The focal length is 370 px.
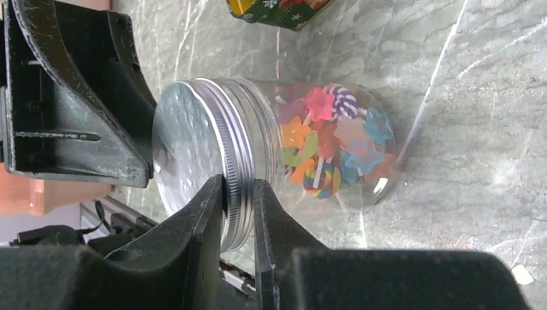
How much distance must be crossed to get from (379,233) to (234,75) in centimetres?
18.9

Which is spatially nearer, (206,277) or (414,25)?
(206,277)

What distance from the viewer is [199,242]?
83 millimetres

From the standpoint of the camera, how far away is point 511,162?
18.4 centimetres

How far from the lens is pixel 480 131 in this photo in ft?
0.63

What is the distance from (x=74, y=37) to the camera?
0.21 metres

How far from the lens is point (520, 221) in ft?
0.60

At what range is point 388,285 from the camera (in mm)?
33

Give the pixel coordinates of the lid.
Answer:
(187, 150)

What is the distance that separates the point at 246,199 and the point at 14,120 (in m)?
0.14

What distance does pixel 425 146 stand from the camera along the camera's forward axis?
214 mm

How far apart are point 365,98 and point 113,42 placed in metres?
0.16

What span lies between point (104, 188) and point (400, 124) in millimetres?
512

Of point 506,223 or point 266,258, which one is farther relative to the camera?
point 506,223

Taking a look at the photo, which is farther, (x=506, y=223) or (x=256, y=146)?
(x=506, y=223)

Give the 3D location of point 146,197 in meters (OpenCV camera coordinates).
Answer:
(-0.174, 0.058, 0.503)

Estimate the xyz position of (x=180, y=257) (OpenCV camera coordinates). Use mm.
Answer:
(-18, 20, 71)

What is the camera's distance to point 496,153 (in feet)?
0.62
